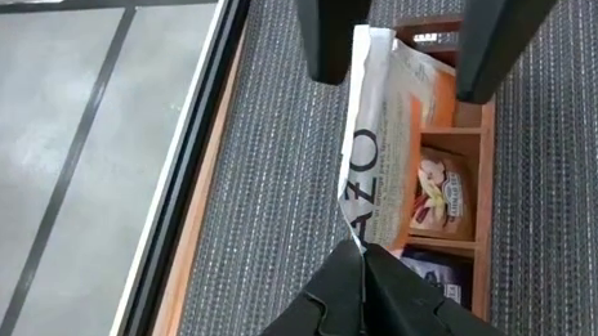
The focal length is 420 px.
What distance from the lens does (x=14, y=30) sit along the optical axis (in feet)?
7.264

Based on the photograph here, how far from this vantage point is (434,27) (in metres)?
0.303

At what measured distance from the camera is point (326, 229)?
0.335 meters

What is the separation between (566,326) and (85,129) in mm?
1848

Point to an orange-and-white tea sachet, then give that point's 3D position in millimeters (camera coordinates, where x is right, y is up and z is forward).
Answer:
(385, 125), at (23, 11, 111)

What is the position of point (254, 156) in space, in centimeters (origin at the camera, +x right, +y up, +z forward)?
(-4.0, 1.0, 38.7)

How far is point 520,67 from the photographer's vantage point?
0.324 meters

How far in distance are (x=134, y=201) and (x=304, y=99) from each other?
1299mm

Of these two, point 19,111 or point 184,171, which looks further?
point 19,111

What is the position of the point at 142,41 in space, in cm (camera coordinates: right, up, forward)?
(-65.2, 52.6, 183.2)

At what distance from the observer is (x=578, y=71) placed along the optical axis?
30.5 centimetres

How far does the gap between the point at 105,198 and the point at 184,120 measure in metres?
1.334

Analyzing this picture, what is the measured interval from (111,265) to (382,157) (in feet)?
5.083

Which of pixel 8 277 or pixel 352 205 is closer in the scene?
pixel 352 205

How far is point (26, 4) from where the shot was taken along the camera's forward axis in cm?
227.5

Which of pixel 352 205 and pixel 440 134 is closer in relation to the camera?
pixel 352 205

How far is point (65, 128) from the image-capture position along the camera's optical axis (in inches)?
71.30

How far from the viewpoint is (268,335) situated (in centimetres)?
6.1
